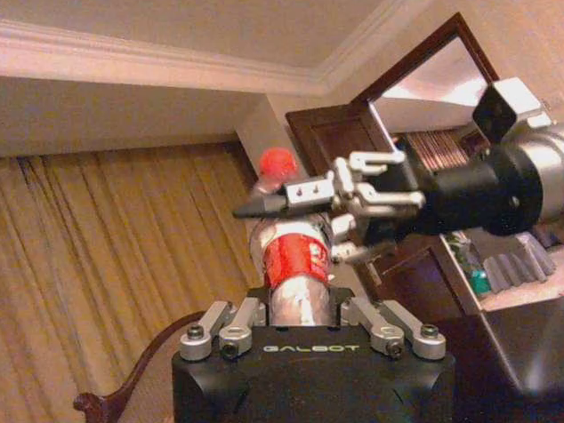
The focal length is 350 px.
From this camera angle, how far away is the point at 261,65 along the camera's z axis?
2529 mm

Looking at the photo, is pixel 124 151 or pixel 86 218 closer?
pixel 86 218

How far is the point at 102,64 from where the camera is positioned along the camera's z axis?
5.685 ft

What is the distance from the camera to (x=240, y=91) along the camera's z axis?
2.322 metres

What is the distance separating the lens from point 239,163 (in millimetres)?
3210

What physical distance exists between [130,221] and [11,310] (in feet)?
2.671

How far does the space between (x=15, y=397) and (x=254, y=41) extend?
2340 millimetres

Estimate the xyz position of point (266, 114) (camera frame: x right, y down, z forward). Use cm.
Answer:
(-11.0, -68.9, 248.6)

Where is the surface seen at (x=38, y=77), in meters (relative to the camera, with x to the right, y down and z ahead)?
(-1.050, -0.578, 1.506)

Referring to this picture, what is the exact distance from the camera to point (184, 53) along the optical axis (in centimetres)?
208.2

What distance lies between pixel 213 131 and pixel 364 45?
1336mm

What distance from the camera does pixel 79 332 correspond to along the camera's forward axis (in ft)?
6.171

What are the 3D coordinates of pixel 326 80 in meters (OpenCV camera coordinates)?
(0.375, -1.119, 2.990)

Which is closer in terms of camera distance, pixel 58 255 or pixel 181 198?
pixel 58 255

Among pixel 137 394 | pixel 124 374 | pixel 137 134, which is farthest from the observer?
pixel 137 134

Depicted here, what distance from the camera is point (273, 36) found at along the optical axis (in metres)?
2.282

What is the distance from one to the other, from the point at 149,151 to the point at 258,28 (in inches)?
47.73

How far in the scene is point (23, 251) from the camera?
6.181ft

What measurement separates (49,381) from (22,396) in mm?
112

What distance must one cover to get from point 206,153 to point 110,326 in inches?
62.80

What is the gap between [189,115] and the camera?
237.1 cm

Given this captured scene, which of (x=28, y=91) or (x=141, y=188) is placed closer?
(x=28, y=91)

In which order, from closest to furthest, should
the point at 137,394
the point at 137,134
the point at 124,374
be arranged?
the point at 137,394 → the point at 124,374 → the point at 137,134
